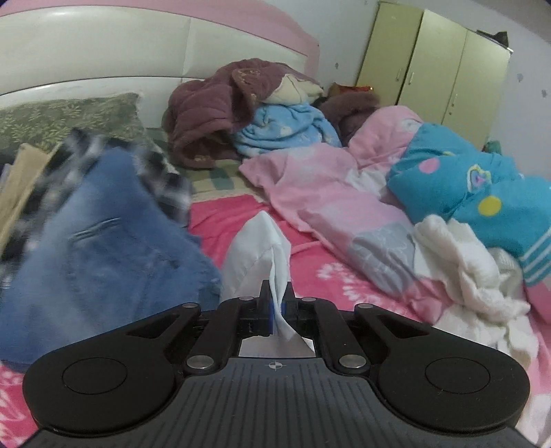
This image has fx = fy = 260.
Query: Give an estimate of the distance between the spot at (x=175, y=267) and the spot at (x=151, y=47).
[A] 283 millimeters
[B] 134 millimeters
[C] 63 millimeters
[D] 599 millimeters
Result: [D]
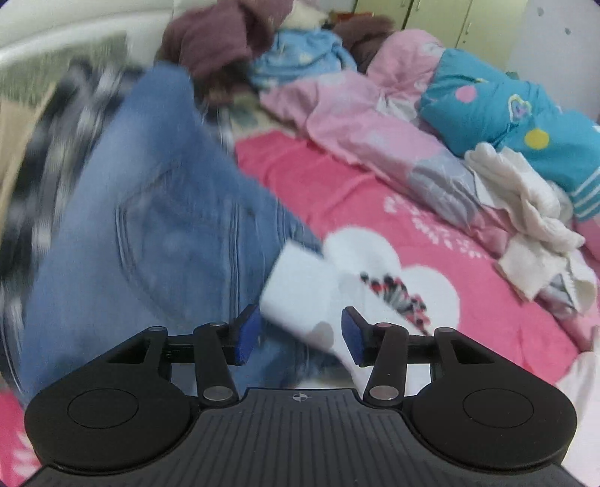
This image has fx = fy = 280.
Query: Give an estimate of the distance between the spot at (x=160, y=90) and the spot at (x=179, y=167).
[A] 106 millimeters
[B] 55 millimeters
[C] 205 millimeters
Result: [B]
